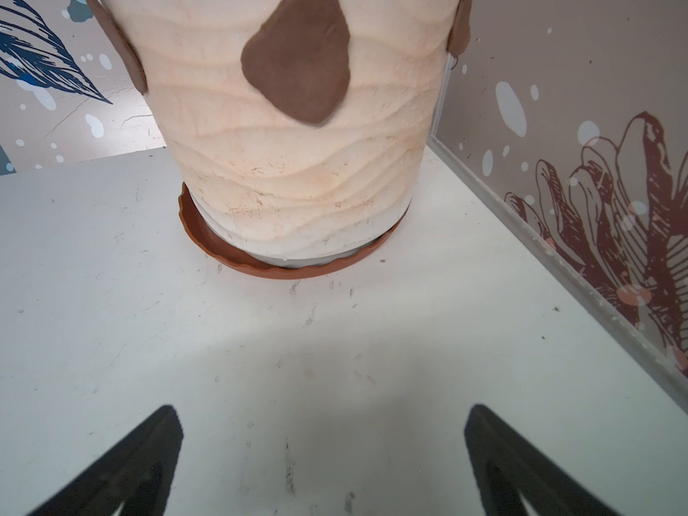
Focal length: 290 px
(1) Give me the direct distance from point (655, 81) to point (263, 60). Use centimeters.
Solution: 27.3
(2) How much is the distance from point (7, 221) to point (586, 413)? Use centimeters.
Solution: 50.2
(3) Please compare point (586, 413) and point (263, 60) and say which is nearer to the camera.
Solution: point (263, 60)
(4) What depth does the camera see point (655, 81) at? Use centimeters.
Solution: 21.8
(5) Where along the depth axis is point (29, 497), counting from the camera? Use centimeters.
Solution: 13.8
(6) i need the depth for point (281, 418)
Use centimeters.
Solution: 16.8
